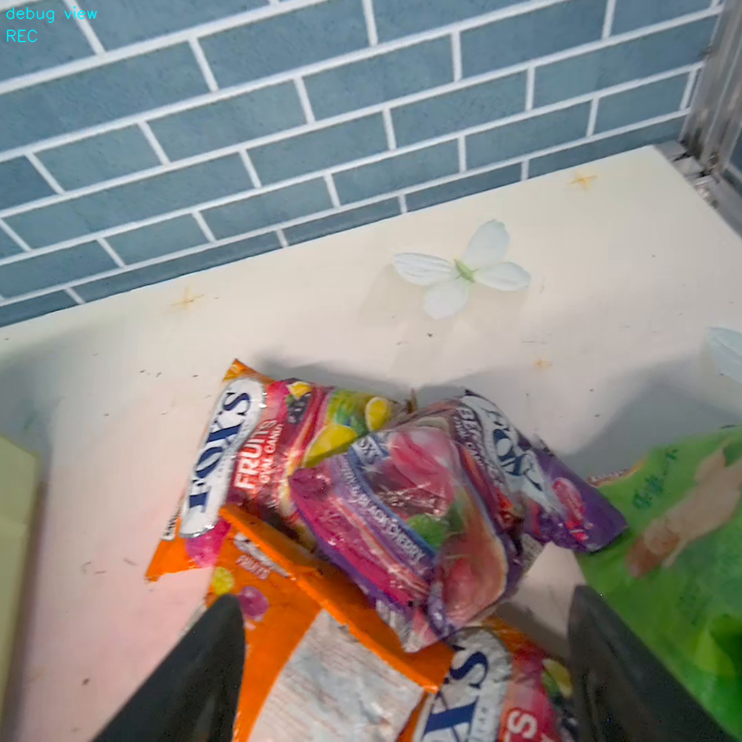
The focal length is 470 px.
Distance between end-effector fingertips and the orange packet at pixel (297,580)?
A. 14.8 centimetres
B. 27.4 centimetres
A. 14.8 centimetres

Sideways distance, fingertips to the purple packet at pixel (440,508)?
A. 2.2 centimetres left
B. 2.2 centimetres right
B. 2.2 centimetres right

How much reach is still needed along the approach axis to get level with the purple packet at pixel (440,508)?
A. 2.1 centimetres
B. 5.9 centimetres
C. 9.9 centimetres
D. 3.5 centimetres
C. 9.9 centimetres

